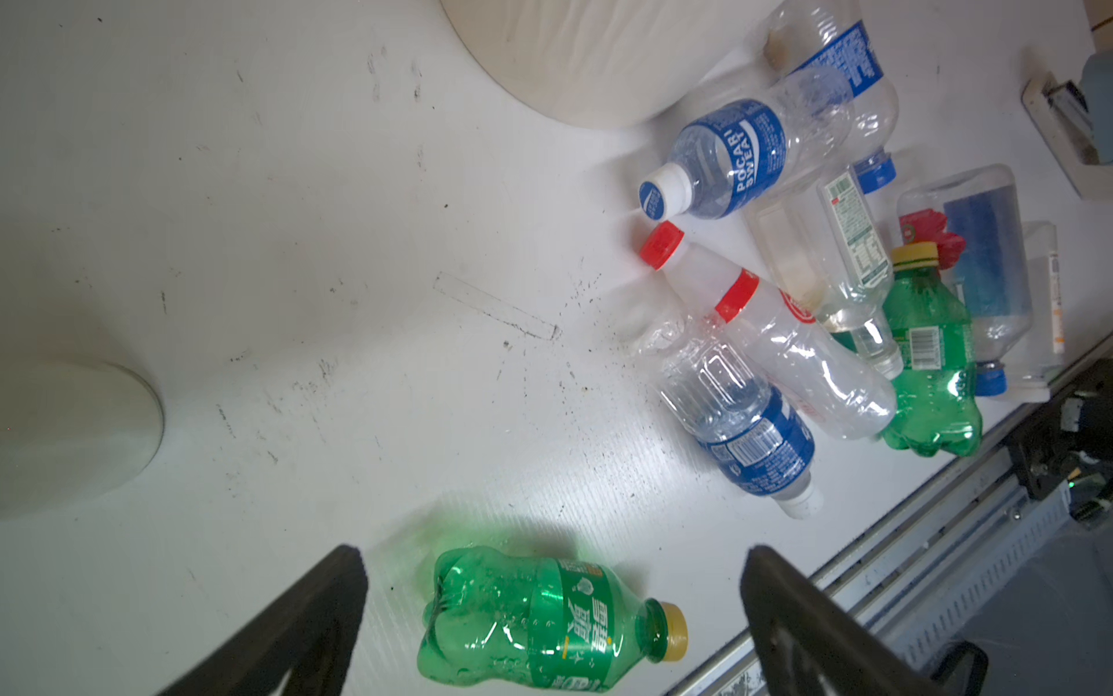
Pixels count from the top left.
If someone said the green bottle near (535, 622) is to the right of the Pocari Sweat bottle near (736, 414) in this photo, would they be right? -> no
Suppose the image is rotated 180 degrees. Which of the labelled bottle near (767, 138) or the green bottle near (535, 622) would end up nearer the bottom edge? -> the labelled bottle
If you rotated the image a half turn, which side of the labelled bottle near (767, 138) would the green bottle near (535, 622) be on, right or left? -> right
Which side of the labelled bottle near (767, 138) would you tap to send it away from the middle of the picture, left or right? -> left
